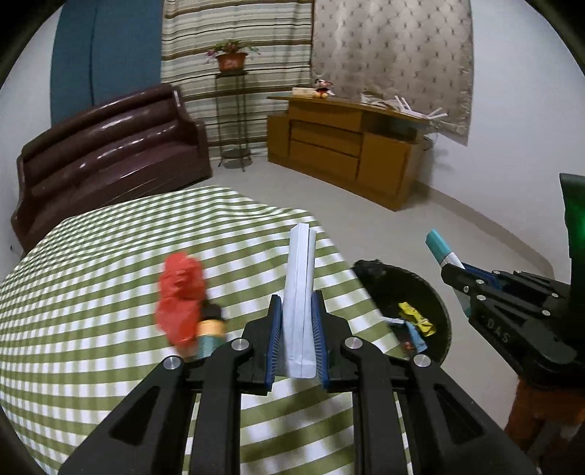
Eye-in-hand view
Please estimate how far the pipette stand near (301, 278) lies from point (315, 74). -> I don't see a pipette stand.
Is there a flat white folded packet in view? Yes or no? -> Yes
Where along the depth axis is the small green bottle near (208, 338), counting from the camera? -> 6.0 inches
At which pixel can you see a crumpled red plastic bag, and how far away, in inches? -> (181, 300), 6.6 inches
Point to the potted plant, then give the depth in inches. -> (231, 59), 51.1 inches
